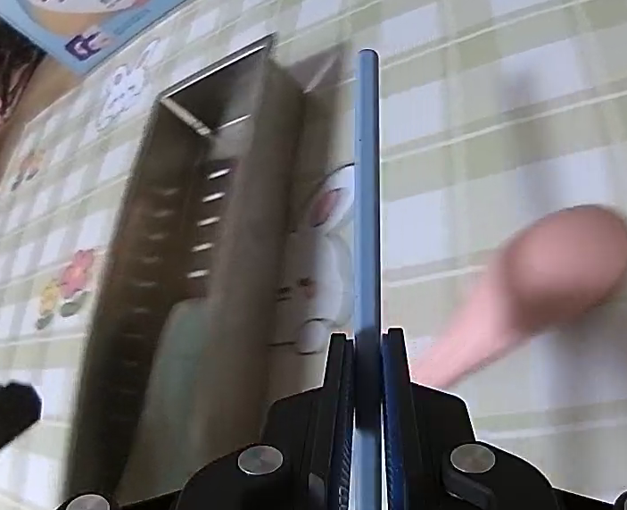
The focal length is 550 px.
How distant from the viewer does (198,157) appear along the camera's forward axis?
1.103 ft

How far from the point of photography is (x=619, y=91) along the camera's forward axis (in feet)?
0.607

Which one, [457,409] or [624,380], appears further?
[624,380]

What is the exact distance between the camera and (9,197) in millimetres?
576

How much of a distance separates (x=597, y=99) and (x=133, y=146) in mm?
336

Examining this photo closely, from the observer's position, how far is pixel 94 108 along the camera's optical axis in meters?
0.509

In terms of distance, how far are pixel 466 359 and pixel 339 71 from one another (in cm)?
17.9

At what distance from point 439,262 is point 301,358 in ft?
0.226

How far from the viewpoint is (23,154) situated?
609 mm

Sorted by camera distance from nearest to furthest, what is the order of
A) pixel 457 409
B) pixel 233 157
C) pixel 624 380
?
pixel 457 409 → pixel 624 380 → pixel 233 157

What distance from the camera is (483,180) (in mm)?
208

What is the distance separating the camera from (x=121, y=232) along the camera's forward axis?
0.925 feet

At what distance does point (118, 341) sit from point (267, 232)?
3.83 inches

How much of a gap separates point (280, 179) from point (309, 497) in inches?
8.00

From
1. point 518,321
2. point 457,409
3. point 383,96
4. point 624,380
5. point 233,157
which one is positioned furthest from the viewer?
point 233,157

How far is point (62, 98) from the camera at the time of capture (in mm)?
602

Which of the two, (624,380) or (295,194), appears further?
(295,194)

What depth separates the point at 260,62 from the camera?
26.6cm

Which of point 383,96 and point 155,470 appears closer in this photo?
point 155,470

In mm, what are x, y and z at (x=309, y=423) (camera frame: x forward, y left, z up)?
(91, 1, -29)

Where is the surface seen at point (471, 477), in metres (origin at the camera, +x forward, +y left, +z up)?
(0.073, -0.022, -0.033)

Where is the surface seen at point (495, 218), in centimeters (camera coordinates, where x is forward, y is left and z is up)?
(19.8, -6.8, 1.3)

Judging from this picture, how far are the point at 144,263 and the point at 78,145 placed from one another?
267 mm
